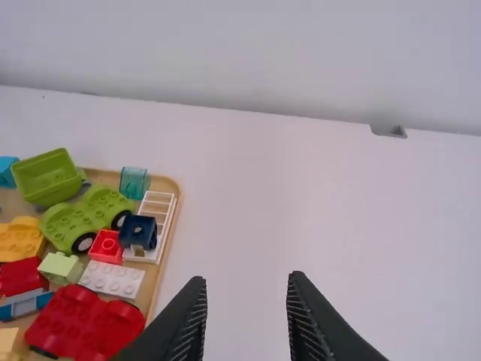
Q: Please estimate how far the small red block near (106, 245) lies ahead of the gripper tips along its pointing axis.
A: 18.9 centimetres
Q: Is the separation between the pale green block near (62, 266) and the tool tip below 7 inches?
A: no
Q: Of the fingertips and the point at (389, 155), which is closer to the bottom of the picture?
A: the fingertips
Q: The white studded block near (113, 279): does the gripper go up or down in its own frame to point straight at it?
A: down
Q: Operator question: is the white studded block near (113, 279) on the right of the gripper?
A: no
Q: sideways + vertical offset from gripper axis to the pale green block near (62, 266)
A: left 18.8 centimetres; down 13.3 centimetres
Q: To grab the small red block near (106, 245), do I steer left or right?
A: left
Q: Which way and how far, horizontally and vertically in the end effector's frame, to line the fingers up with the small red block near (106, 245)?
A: left 15.6 centimetres; down 13.1 centimetres
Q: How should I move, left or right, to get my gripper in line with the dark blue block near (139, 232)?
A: left
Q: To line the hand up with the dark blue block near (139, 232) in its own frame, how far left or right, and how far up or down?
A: left 11.3 centimetres; down 10.9 centimetres
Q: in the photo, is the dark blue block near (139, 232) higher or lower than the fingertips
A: higher
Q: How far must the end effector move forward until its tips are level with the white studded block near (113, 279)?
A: 16.4 centimetres
